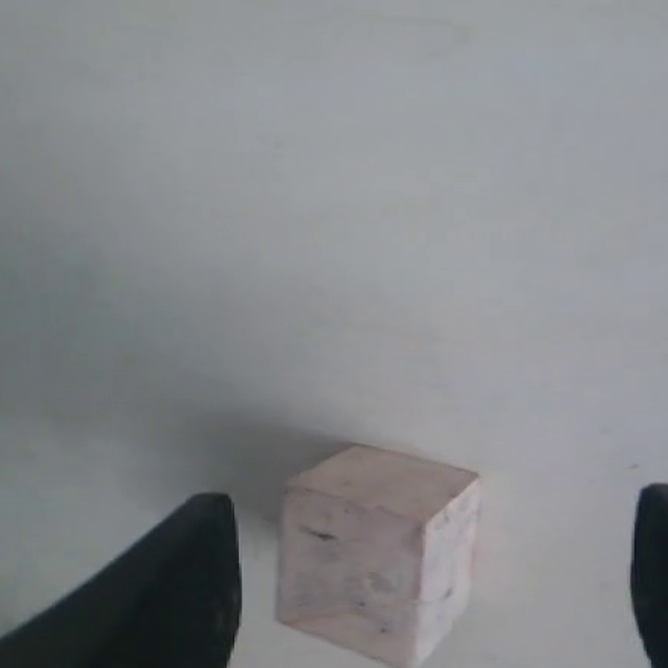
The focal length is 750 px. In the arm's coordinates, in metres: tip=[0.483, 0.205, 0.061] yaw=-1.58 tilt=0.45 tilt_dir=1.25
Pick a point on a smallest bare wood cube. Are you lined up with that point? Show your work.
Smallest bare wood cube: at (379, 524)
Going straight down, the gripper lands at: (559, 406)
Error right in the image ≈ -0.032 m
Error up in the image ≈ -0.022 m
Image right, in the arm's axes = (cos(yaw), sin(yaw)) = (cos(-1.58), sin(-1.58)) = (-0.009, -1.000)
Image up, in the arm's axes = (-sin(yaw), cos(yaw)) = (1.000, -0.009)
Move = error right × image right + error up × image up = -0.032 × (-0.009, -1.000) + (-0.022) × (1.000, -0.009) = (-0.022, 0.032) m
New position = tip + move = (0.483, 0.205) + (-0.022, 0.032) = (0.461, 0.237) m
Distance to move = √((-0.022)² + 0.032²) = 0.039 m
Lined up (within 0.02 m)? 0.039 ≥ 0.02, so no
